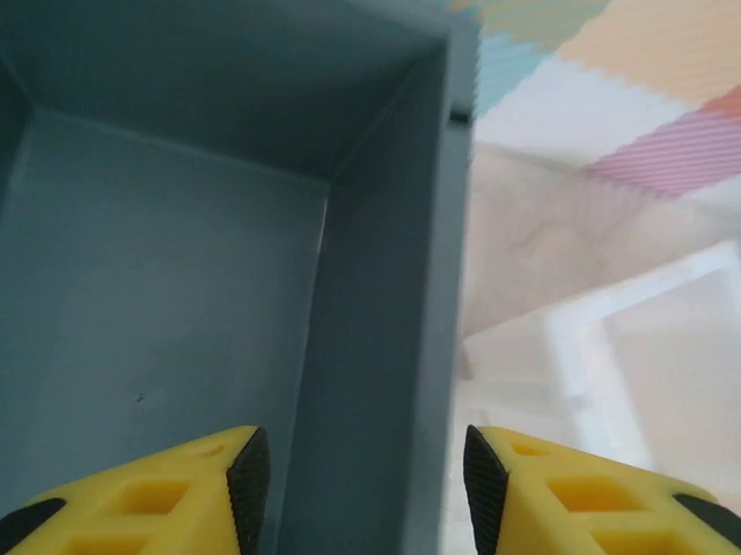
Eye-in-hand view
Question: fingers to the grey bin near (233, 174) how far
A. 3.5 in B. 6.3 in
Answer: B. 6.3 in

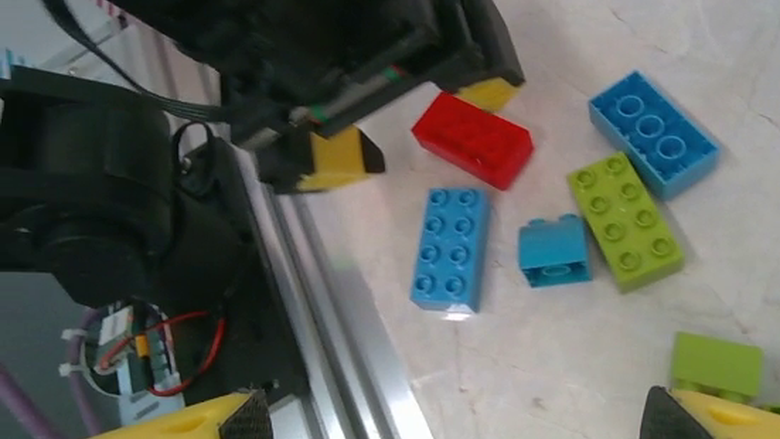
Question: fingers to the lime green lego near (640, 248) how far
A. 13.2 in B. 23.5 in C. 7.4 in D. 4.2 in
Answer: C. 7.4 in

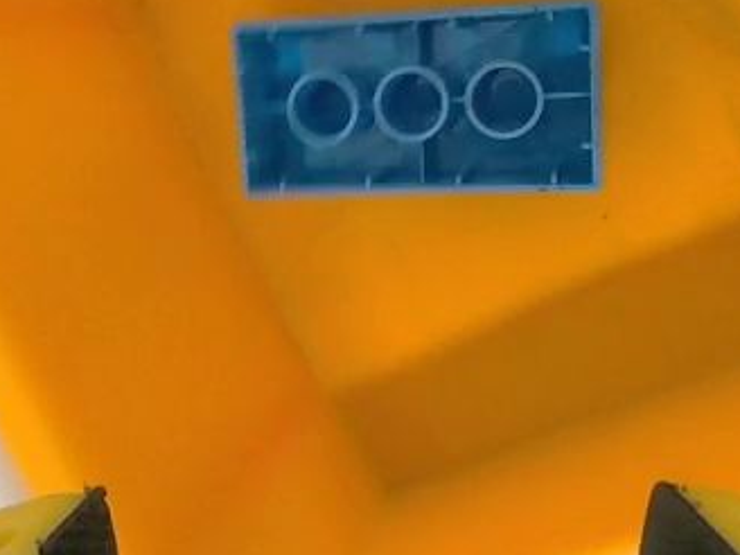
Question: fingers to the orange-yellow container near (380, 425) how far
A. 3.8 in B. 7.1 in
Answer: A. 3.8 in

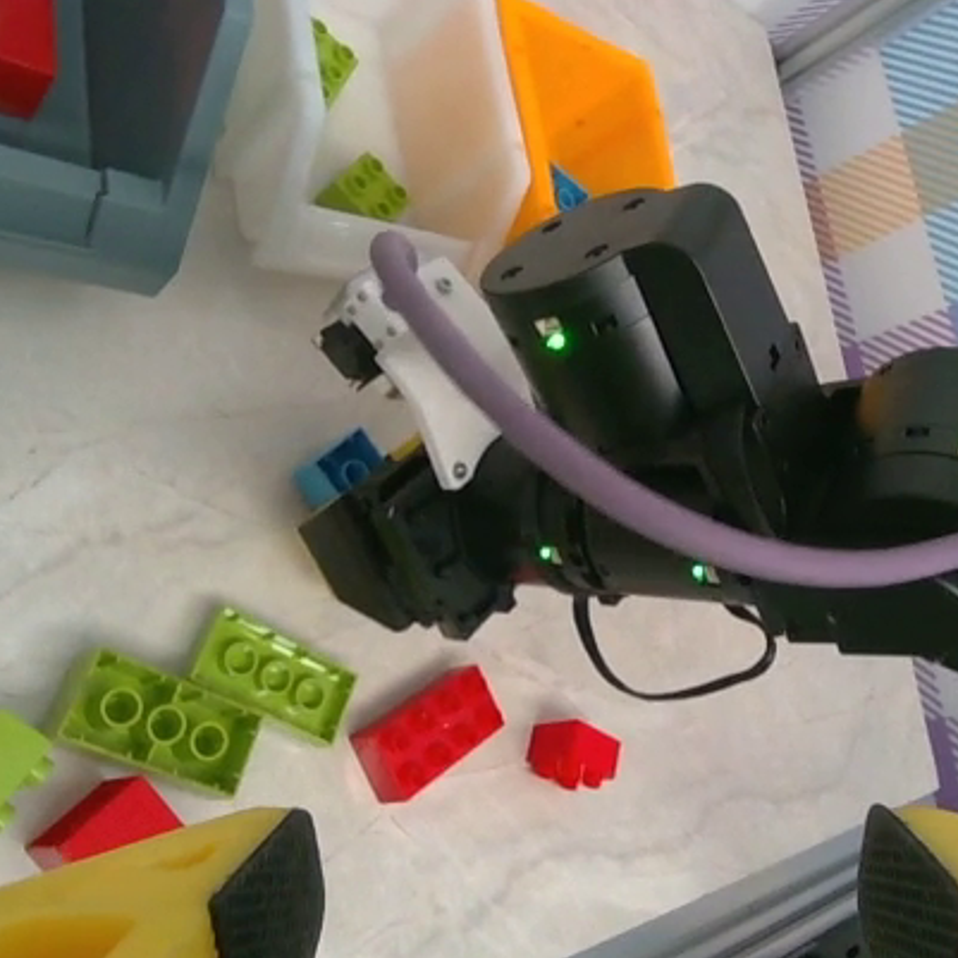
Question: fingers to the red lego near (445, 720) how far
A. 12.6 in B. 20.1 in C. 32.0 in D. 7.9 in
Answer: A. 12.6 in

